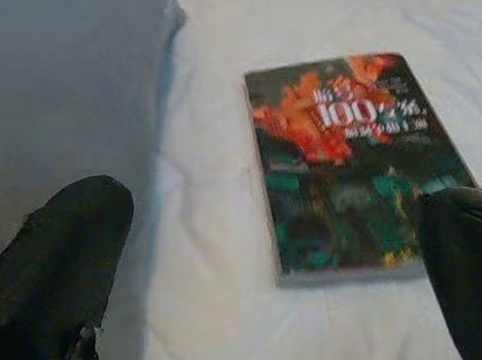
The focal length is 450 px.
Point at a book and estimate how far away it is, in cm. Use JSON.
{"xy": [352, 158], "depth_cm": 32.8}
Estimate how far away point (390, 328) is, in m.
0.27
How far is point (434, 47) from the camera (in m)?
0.45
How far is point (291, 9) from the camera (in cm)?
50.2
